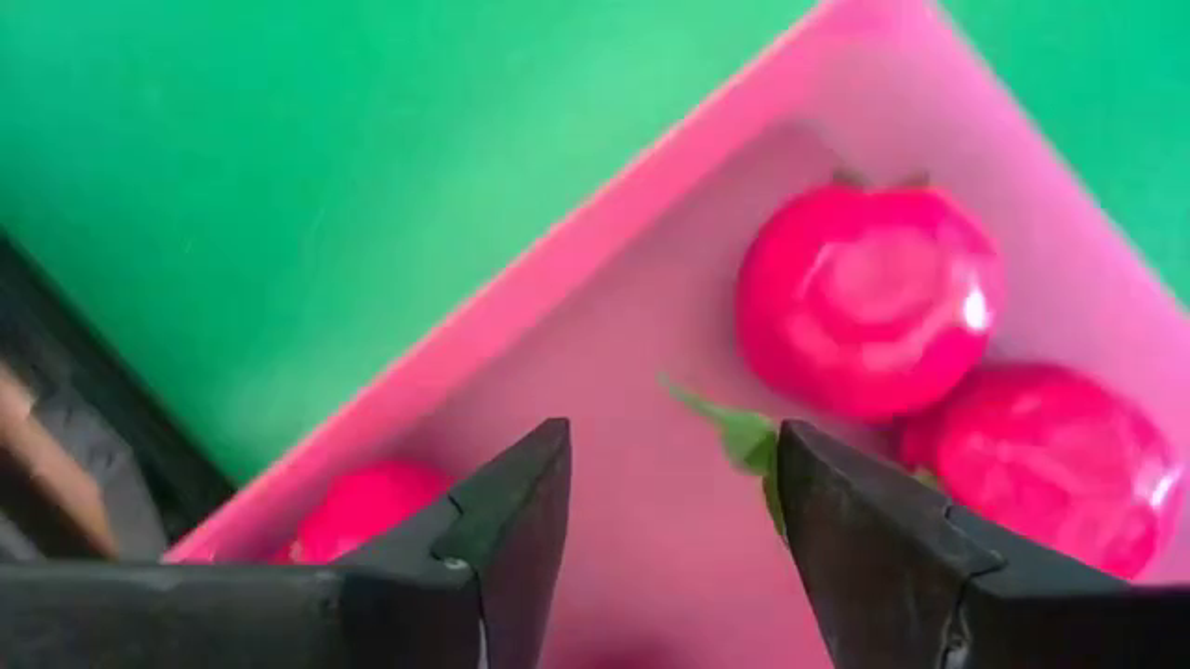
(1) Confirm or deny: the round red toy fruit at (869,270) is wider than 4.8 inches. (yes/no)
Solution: No
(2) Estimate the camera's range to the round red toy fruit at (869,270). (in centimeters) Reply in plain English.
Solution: In this image, the depth of the round red toy fruit at (869,270) is roughly 15.6 centimeters.
